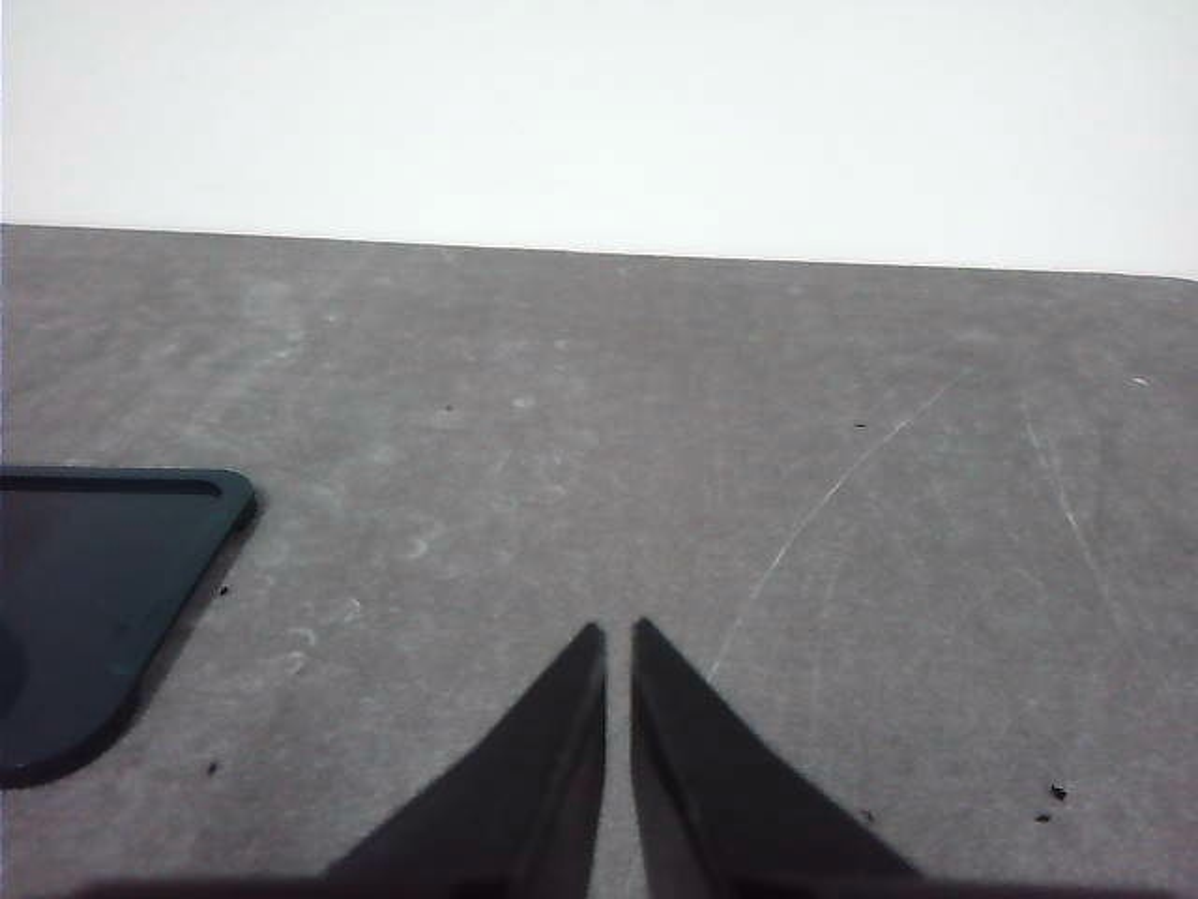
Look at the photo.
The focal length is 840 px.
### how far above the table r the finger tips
0.131 m

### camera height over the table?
0.218 m

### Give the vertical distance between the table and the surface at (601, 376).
0.000 m

